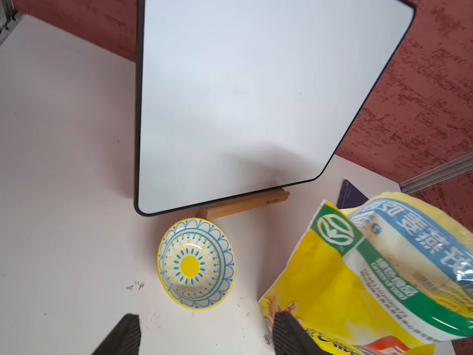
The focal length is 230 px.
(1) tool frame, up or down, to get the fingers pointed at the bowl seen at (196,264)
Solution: It's down.
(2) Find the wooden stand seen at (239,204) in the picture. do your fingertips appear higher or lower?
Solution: In the picture, the fingertips appear lower than the wooden stand seen at (239,204).
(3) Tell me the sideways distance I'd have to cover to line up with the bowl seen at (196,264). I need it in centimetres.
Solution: Maybe 1.6cm left.
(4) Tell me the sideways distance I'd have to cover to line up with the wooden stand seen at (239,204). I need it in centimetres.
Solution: Maybe 5.6cm right.
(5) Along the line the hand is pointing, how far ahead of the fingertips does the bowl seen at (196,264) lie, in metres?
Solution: Approximately 0.218m.
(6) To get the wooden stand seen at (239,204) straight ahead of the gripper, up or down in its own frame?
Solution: Move down.
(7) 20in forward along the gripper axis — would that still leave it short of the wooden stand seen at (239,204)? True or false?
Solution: False.
